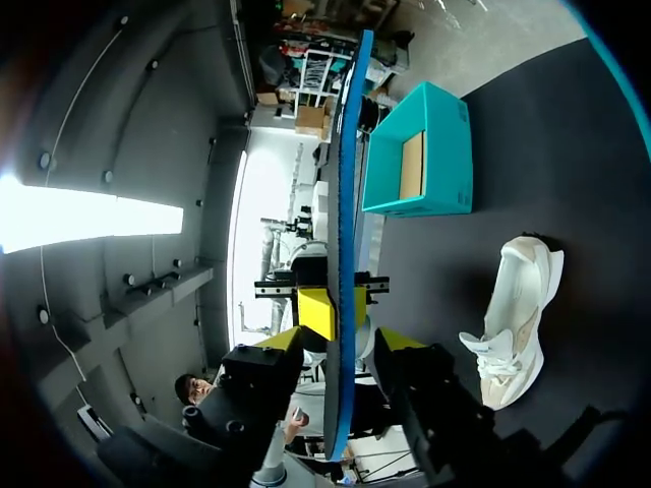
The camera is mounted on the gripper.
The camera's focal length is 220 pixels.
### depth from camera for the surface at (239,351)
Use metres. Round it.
Around 0.08 m.

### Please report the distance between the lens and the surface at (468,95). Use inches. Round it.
Around 14 in.

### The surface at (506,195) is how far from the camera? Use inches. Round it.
Around 12 in.

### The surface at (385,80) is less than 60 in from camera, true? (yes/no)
No.

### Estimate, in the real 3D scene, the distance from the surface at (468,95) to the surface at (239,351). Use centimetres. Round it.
Around 65 cm.

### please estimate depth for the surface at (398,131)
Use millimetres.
Around 625 mm.

